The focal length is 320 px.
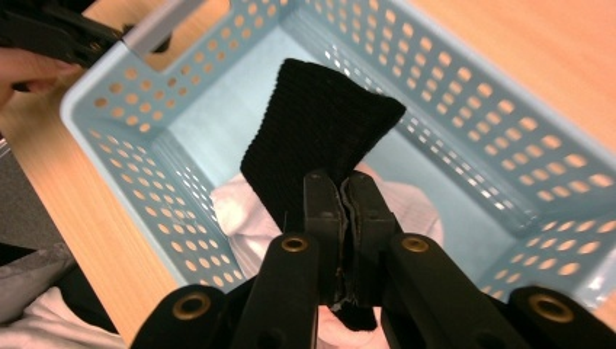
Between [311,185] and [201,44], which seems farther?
[201,44]

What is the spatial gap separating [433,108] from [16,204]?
1.355 metres

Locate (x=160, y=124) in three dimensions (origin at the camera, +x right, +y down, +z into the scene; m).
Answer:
(-0.130, -0.044, 0.279)

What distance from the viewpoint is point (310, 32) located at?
286mm

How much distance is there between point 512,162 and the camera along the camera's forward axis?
211 millimetres

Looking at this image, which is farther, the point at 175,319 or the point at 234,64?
the point at 234,64

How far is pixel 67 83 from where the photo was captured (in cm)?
32.1

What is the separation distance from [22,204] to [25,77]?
3.639 feet

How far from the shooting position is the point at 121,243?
0.276m

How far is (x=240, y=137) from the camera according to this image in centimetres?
27.8

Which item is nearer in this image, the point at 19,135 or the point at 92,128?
the point at 92,128

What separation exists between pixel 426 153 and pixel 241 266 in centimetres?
16.8

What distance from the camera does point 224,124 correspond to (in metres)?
0.282

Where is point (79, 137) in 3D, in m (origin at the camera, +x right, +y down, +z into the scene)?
(-0.150, -0.024, 0.206)

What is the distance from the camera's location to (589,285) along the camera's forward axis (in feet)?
0.472

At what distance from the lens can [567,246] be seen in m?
0.174

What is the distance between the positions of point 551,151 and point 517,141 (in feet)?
0.064

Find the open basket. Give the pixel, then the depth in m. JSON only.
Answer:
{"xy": [116, 156], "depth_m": 0.223}

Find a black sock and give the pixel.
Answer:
(320, 131)
